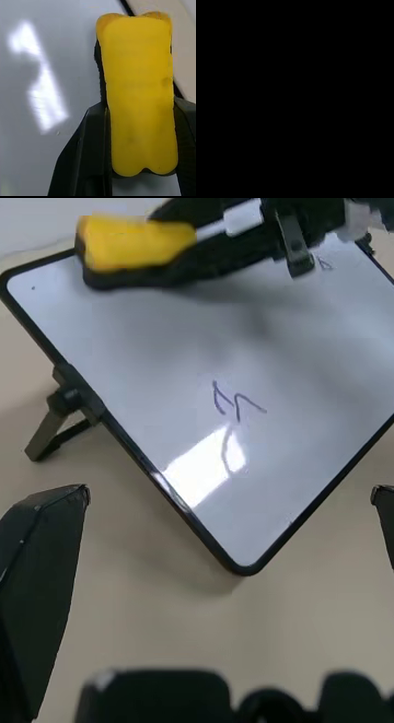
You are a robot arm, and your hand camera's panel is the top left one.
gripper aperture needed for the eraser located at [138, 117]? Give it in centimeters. Probably around 2.6 centimeters.
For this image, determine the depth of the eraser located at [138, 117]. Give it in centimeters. 8.7 centimeters or so.
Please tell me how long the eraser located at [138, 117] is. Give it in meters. I make the eraser located at [138, 117] about 0.061 meters.
